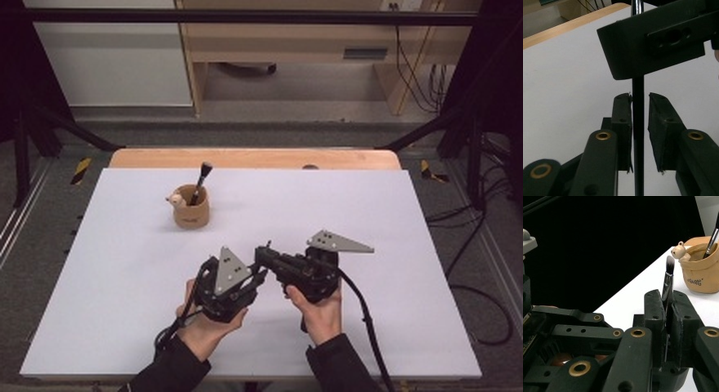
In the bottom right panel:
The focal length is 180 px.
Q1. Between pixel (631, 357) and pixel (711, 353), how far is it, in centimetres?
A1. 2.7

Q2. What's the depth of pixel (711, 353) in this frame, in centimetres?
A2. 5.6

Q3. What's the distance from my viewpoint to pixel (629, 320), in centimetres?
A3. 39.5

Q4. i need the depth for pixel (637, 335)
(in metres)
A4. 0.073

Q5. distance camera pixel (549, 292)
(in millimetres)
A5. 1125

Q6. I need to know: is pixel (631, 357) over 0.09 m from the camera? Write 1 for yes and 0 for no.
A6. 0

